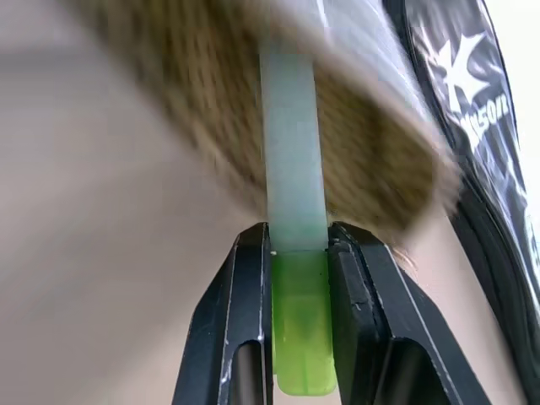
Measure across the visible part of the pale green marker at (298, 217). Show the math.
Real size: about 1.5 cm
Opposite edges: (268, 220), (326, 216)
Apparent size = sqrt((326 - 268)^2 + (220 - 216)^2) = 58 px
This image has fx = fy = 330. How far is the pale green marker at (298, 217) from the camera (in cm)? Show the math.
Depth = focal length * real size / apparent size = 330 * 1.5 / 58 = 8.5 cm
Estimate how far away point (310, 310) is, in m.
0.08
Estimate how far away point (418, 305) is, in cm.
6.1
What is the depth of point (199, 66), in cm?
13.7
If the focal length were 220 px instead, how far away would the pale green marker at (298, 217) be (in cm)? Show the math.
Depth = focal length * real size / apparent size = 220 * 1.5 / 58 = 5.7 cm
